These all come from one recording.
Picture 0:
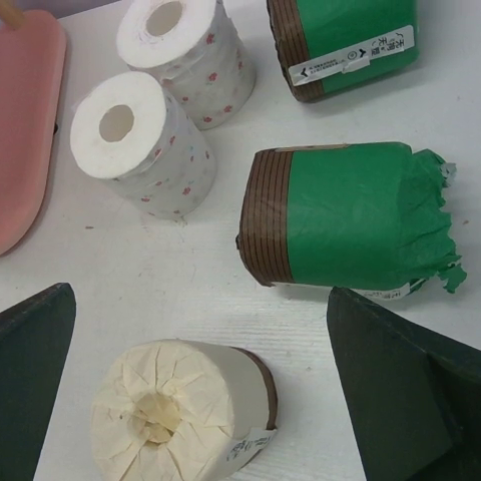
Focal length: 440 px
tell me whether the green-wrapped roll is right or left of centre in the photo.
Right.
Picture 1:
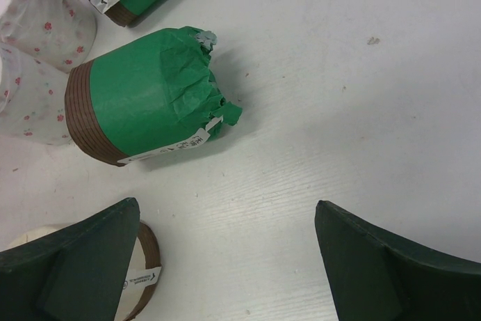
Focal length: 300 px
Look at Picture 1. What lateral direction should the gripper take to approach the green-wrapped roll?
Left.
